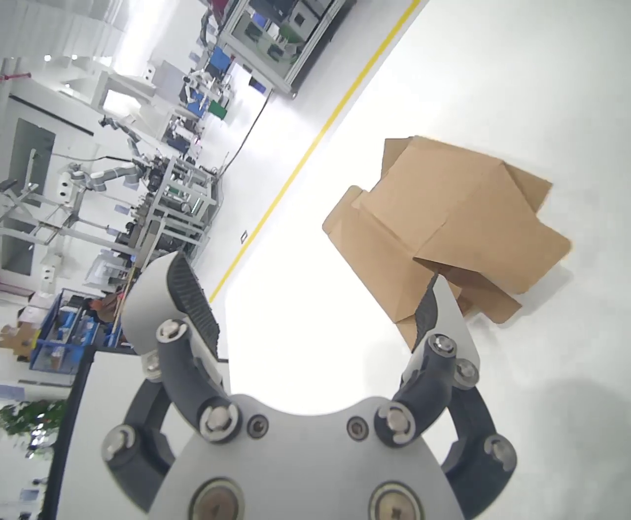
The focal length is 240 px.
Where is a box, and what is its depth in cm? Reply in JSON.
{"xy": [454, 211], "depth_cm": 15.0}
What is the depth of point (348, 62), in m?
1.862
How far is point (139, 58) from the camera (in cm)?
579.7
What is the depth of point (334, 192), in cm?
35.8
